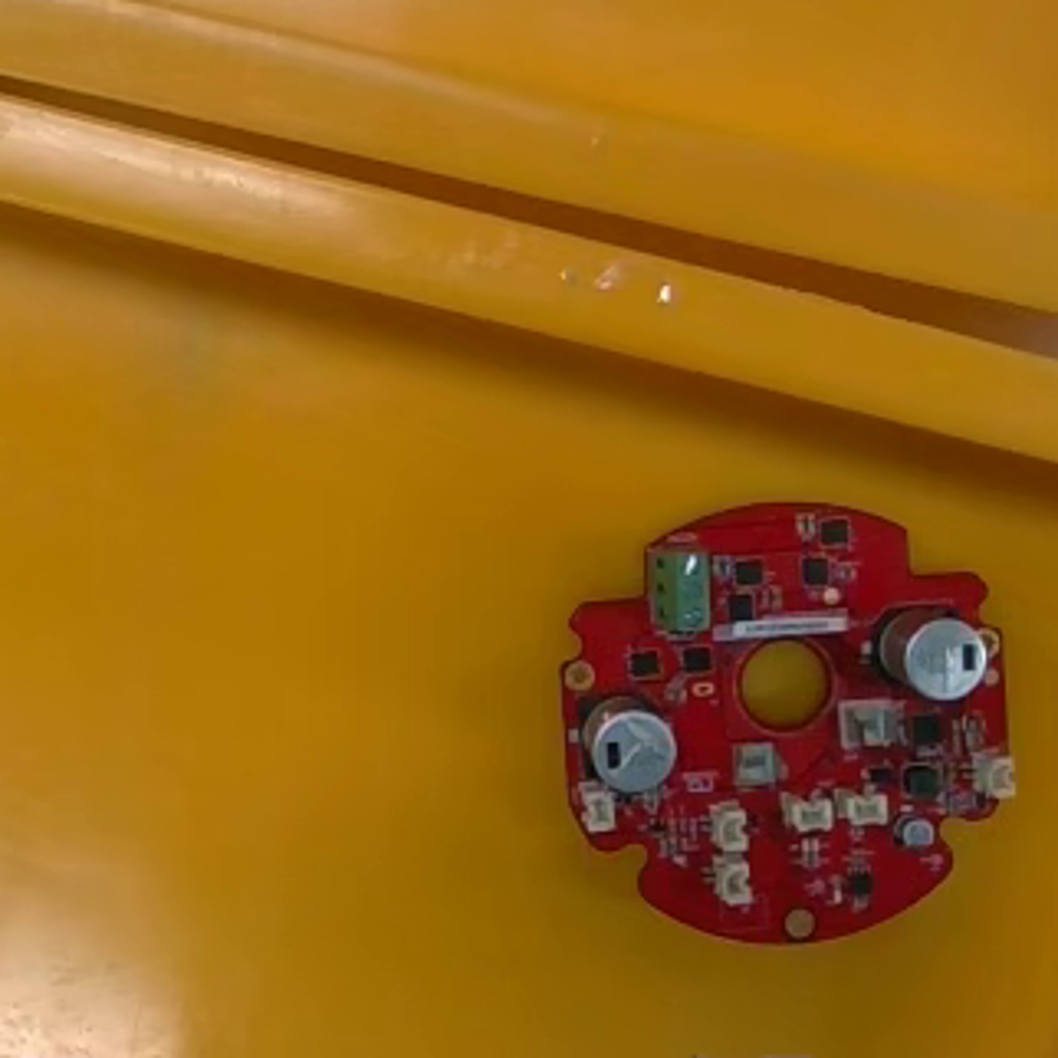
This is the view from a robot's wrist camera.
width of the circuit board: 9.0 centimetres
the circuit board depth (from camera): 26.9 centimetres
